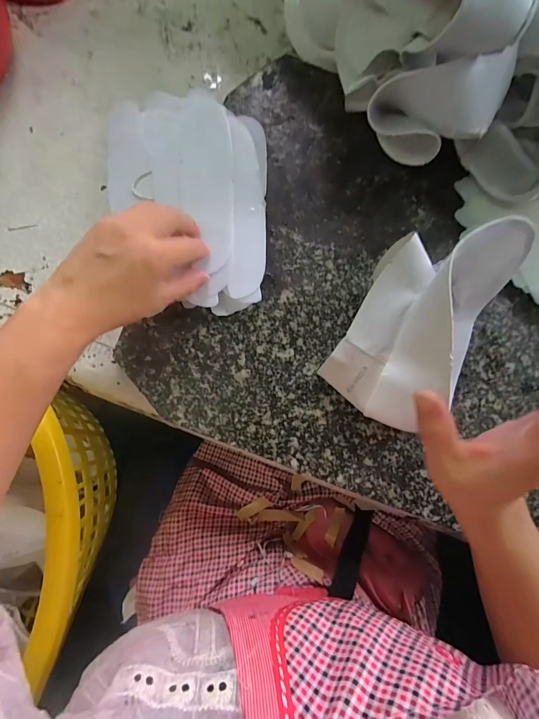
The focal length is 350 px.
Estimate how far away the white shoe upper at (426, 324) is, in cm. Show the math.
Edge pixels: (512, 216), (395, 429)
True size ≈ 19.3 cm
Size in the image = √((512 − 395)² + (429 − 216)²) = 243 px
Distance = focal length × true size ÷ size in the image = 350 × 19.3 ÷ 243 = 27.8 cm
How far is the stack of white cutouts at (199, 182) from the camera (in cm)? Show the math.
Edge pixels: (191, 92), (191, 307)
True size ≈ 19.3 cm
Size in the image = 307 − 92 = 215 px
Distance = focal length × true size ÷ size in the image = 350 × 19.3 ÷ 215 = 31.4 cm
